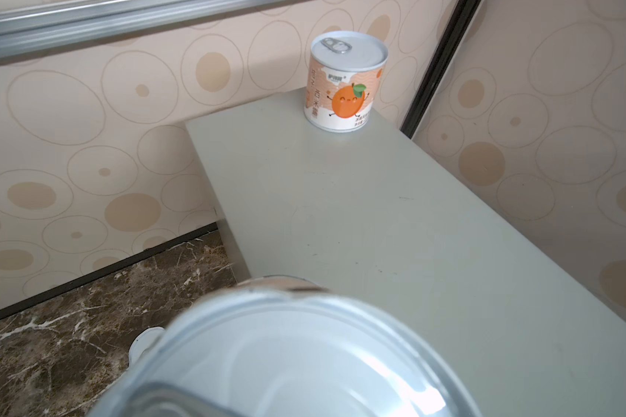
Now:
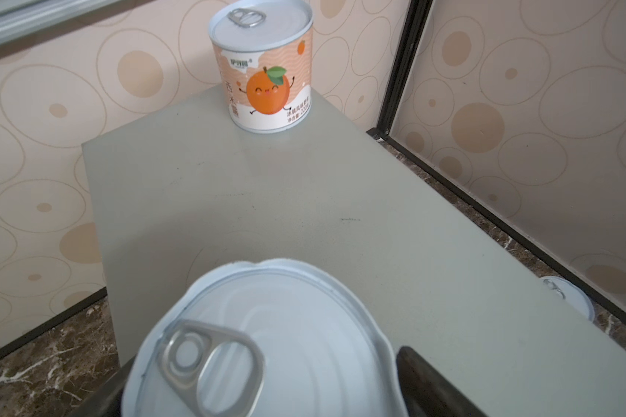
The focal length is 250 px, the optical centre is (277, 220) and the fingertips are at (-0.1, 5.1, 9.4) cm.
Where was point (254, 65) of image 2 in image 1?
[346, 81]
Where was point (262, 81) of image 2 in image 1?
[347, 93]
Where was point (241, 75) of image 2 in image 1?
[333, 86]
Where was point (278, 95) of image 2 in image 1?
[355, 105]
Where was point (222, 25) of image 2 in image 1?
[319, 48]
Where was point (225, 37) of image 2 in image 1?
[324, 57]
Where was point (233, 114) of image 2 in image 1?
[310, 115]
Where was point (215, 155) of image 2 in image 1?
[296, 143]
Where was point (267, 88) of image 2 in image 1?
[349, 98]
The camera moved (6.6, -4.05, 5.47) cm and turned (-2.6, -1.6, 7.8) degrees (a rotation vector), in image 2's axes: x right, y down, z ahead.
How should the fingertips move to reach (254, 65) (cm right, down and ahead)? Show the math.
Match in image 1: (346, 81)
Lens distortion: small
Corrected for the turn = (346, 81) rotated by (2.6, 1.6, -7.8) degrees = (335, 56)
Disparity in x = 335 − 254 = 81 px
Pixels from centre = 335 − 277 = 58 px
Depth = (focal length × move right − pixels from centre × move ahead) / disparity = (250 × 6.6 − 58 × 5.47) / 81 = (1650 − 317.26) / 81 = 1332.74 / 81 = 16.5 cm
Right of the camera ≈ -1.5 cm
Down from the camera ≈ -9.6 cm
Offset = (right, down, depth) − fingertips = (-1.5, -9.6, 16.5) − (-0.1, 5.1, 9.4) = (-1.4, -14.7, 7.1) cm
Would the fingertips close on that exact spot? no
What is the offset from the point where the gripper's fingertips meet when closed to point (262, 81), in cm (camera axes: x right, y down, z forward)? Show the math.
Match in image 1: (347, 93)
Lens distortion: small
Corrected for the turn = (347, 93) rotated by (2.6, 1.6, -7.8) degrees = (337, 68)
Disparity in x = 337 − 262 = 75 px
Pixels from centre = 337 − 277 = 60 px
Depth = (focal length × move right − pixels from centre × move ahead) / disparity = (250 × 6.6 − 60 × 5.47) / 75 = (1650 − 328.2) / 75 = 1321.8 / 75 = 17.6 cm
Right of the camera ≈ -1.0 cm
Down from the camera ≈ -9.2 cm
Offset = (right, down, depth) − fingertips = (-1.0, -9.2, 17.6) − (-0.1, 5.1, 9.4) = (-0.9, -14.3, 8.2) cm
Would the fingertips close on that exact spot? no
